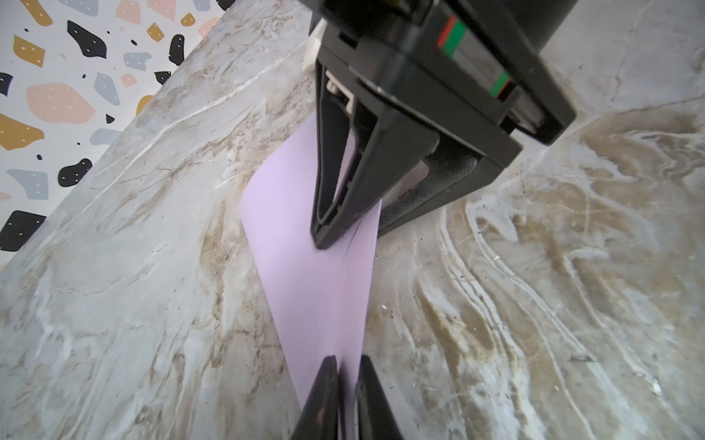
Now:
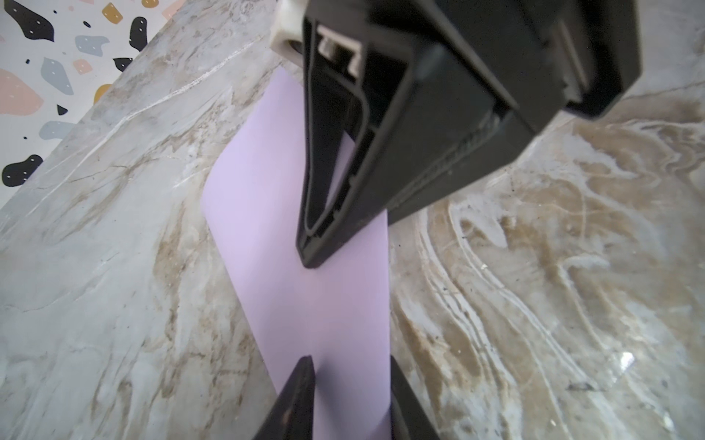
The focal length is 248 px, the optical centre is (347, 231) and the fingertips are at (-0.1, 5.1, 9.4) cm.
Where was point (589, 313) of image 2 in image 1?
[590, 297]
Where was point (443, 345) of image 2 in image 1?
[460, 323]
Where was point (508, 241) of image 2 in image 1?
[519, 235]
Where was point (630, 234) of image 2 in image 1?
[629, 230]
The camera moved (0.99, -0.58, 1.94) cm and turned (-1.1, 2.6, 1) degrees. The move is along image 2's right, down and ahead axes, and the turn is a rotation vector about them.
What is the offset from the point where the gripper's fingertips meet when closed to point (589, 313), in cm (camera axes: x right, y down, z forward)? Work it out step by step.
Match in image 1: (590, 297)
Lens distortion: small
Without the rotation = (590, 297) rotated by (1.1, -2.6, -1) degrees = (569, 285)
Shift in y = 285 - 313 = -28 px
Pixels from centre = 285 - 231 = 54 px
Depth = (focal length * move down - pixels from centre * move ahead) / shift = (248 * (-0.58) - 54 * 1.94) / (-28) = (-143.84 - 104.76) / (-28) = -248.6 / (-28) = 8.9 cm
Right of the camera: about 8.7 cm
Down from the camera: about 2.7 cm
Offset = (right, down, depth) - fingertips = (8.7, 2.7, 8.9) - (-0.1, 5.1, 9.4) = (8.8, -2.4, -0.5) cm
Between the fingers? no
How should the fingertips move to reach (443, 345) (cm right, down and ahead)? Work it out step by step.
Match in image 1: (460, 323)
Lens distortion: small
Without the rotation = (460, 323) rotated by (1.1, -2.6, -1) degrees = (447, 314)
Shift in y = 314 - 345 = -31 px
Pixels from centre = 314 - 231 = 83 px
Depth = (focal length * move down - pixels from centre * move ahead) / shift = (248 * (-0.58) - 83 * 1.94) / (-31) = (-143.84 - 161.02) / (-31) = -304.86 / (-31) = 9.8 cm
Right of the camera: about 3.8 cm
Down from the camera: about 4.2 cm
Offset = (right, down, depth) - fingertips = (3.8, 4.2, 9.8) - (-0.1, 5.1, 9.4) = (3.9, -0.9, 0.4) cm
Between the fingers? maybe
